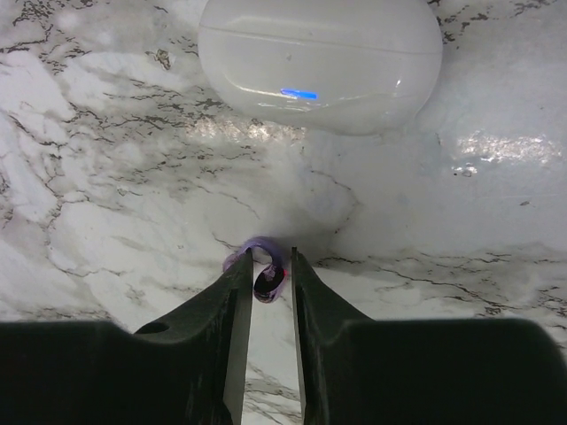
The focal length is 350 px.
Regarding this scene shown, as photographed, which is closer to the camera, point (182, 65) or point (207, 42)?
point (207, 42)

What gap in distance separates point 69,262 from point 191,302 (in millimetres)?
159

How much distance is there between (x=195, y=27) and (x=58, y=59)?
0.214 ft

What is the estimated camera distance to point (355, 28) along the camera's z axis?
8.1 cm

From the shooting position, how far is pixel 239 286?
10.6 centimetres

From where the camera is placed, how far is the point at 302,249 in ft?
0.49

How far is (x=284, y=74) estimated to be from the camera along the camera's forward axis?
9.1cm

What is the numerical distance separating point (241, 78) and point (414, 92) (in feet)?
0.15

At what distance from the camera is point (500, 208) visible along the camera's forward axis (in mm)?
117

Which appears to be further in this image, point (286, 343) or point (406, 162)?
point (286, 343)

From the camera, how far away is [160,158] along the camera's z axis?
0.15 meters

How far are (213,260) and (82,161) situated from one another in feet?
0.26

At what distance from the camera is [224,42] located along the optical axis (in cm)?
9.3

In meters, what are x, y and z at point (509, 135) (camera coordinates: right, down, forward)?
(0.068, -0.024, 0.105)

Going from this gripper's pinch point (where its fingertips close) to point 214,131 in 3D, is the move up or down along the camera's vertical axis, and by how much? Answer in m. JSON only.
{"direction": "up", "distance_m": 0.052}

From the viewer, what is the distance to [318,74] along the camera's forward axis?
88mm

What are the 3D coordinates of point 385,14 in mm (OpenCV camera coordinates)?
(23, -46, 80)

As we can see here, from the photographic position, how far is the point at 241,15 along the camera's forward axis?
8.8 centimetres

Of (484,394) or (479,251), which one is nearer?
(484,394)

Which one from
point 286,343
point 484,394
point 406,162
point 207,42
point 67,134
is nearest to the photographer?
point 484,394

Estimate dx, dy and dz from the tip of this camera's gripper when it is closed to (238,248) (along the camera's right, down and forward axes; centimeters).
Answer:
(-1.6, -0.4, 1.3)

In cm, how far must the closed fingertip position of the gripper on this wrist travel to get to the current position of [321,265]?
2.2

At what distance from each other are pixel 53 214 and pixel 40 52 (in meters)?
0.09

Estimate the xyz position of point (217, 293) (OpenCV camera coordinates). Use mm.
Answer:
(-19, 22, 98)

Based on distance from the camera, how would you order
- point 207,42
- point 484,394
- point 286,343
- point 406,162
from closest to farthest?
point 484,394, point 207,42, point 406,162, point 286,343

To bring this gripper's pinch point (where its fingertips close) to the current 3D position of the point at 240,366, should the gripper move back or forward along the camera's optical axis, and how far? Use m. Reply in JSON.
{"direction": "back", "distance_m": 0.042}

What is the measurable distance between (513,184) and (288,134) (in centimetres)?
7.7
